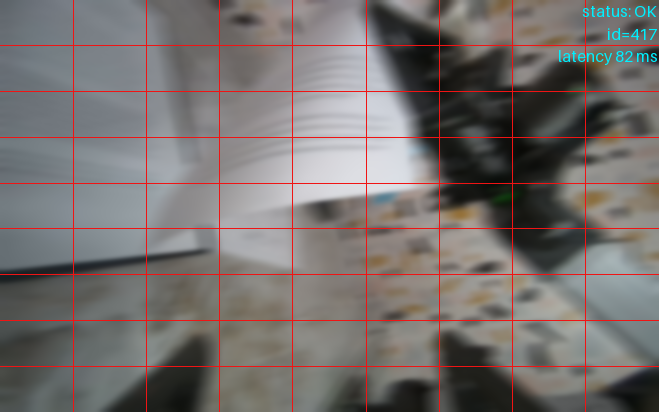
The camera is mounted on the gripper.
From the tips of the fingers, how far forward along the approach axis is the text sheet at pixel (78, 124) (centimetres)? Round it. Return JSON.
{"value_cm": 15}

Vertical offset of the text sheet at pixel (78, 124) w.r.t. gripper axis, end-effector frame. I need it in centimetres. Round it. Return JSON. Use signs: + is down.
{"down_cm": -7}

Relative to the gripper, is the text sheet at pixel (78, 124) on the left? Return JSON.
{"value": true}

